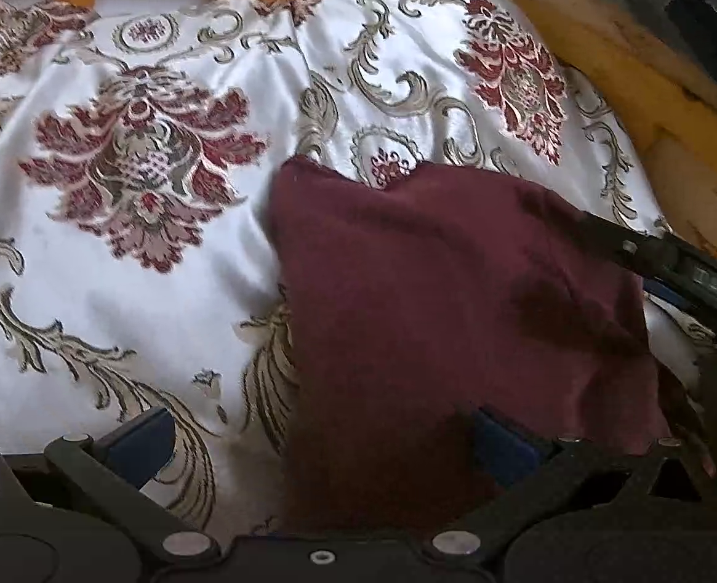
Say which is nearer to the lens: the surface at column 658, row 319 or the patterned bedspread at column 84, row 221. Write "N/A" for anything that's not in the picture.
The patterned bedspread at column 84, row 221 is the nearer one.
